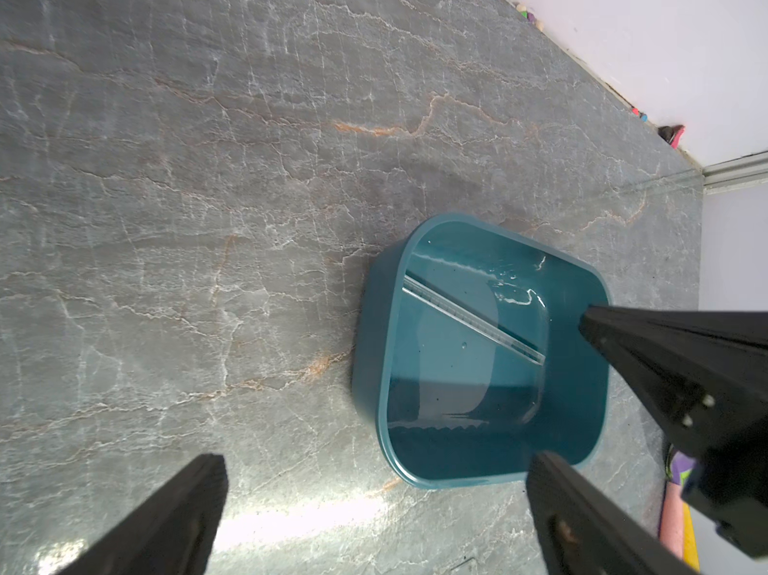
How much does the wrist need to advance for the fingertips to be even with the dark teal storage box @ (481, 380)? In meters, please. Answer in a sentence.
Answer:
The along-axis distance from the fingertips to the dark teal storage box works out to 0.176 m.
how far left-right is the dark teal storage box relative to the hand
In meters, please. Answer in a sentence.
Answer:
Seen from the wrist camera, the dark teal storage box is offset from the fingertips by 0.106 m right.
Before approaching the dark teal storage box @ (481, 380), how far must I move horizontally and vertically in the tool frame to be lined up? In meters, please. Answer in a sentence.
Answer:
In the end effector's frame, pointing the fingers straight at the dark teal storage box @ (481, 380) calls for a shift of 0.106 m right and 0.126 m down.
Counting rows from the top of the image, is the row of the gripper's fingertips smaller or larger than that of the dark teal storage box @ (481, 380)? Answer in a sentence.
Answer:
The row number is larger for the gripper's fingertips.
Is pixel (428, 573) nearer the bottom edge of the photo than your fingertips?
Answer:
Yes.
